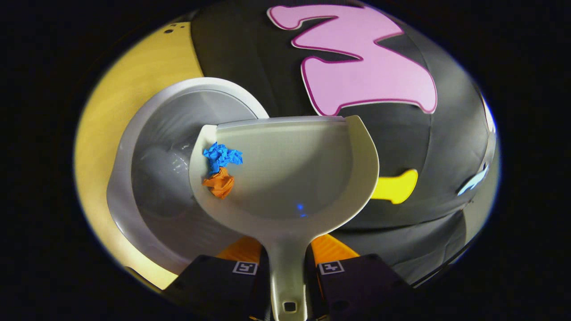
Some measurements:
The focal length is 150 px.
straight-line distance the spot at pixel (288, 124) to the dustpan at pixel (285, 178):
0.073 meters
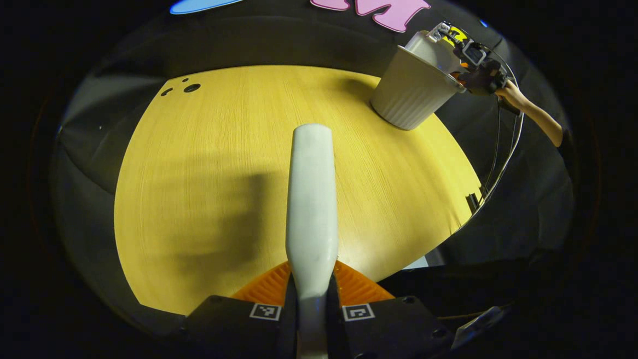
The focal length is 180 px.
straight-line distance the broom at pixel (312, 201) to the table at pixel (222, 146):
0.269 meters
